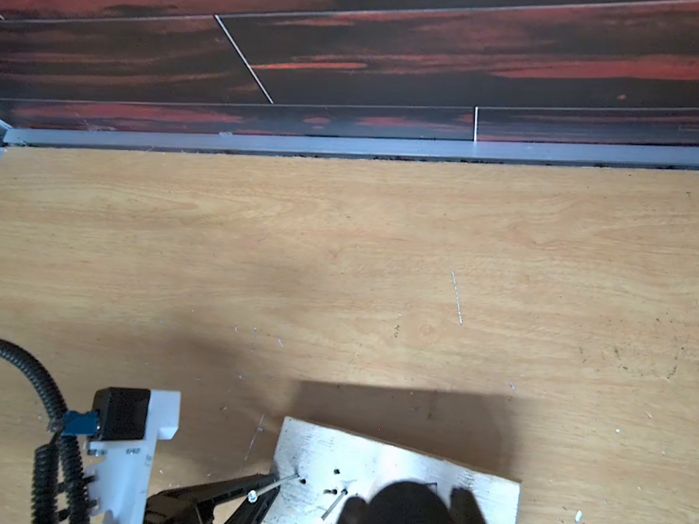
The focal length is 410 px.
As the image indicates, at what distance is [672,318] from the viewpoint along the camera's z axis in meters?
0.339

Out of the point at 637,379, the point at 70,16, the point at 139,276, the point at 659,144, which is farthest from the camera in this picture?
the point at 139,276

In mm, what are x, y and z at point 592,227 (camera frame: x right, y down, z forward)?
(243, -32, 384)

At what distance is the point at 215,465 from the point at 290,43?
0.377 metres

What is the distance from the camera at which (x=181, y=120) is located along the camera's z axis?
0.550 meters

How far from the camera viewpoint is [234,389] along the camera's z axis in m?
0.424

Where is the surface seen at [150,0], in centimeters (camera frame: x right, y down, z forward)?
(-16.8, -20.7, 38.3)

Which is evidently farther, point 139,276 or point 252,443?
point 139,276

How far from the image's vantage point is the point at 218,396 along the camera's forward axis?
426 mm

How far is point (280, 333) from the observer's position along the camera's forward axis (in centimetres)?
43.2

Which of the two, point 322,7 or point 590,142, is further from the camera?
point 590,142

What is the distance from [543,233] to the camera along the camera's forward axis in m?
0.395

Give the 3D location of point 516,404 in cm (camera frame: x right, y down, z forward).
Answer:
(15.2, 12.0, 35.0)

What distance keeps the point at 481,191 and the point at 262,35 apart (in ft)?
0.822

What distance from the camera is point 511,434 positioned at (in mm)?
344

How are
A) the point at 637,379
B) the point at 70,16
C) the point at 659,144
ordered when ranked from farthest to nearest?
the point at 70,16, the point at 659,144, the point at 637,379

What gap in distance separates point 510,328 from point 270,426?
248mm

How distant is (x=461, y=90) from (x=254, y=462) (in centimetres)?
38.8

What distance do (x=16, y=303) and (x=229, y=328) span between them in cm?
27.8

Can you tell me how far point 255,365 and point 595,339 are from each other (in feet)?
1.085

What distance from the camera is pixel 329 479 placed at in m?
0.334

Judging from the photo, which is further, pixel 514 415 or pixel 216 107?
pixel 216 107

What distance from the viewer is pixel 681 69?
1.052 ft
